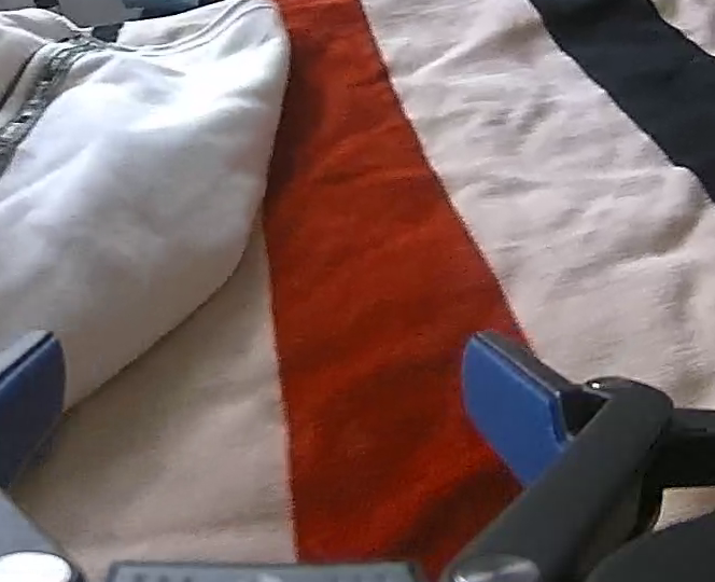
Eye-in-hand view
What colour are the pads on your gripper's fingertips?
Blue.
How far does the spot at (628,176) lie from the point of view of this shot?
From where the picture was taken, the spot at (628,176) is about 0.367 m away.
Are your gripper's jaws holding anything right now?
No, they're empty.
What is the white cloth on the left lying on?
It is lying on a fabric surface with beige, red and dark stripes.
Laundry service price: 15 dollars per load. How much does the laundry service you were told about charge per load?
It charges 15 dollars per load.
